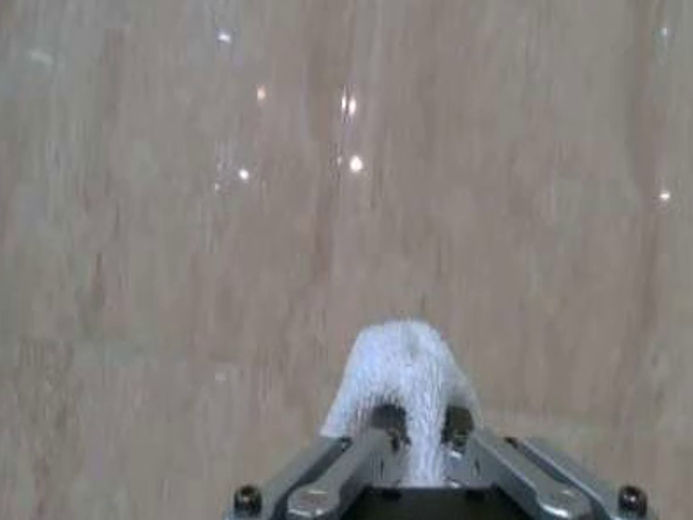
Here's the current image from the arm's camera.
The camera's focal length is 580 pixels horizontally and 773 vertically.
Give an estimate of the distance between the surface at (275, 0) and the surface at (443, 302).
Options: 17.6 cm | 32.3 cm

17.6 cm

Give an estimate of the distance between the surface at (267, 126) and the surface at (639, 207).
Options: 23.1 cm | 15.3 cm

23.1 cm

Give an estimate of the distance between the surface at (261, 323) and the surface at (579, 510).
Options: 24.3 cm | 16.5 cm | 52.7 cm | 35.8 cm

24.3 cm

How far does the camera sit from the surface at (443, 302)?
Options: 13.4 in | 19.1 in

13.4 in

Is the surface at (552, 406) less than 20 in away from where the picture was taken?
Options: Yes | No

Yes

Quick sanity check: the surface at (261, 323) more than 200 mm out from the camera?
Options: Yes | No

Yes

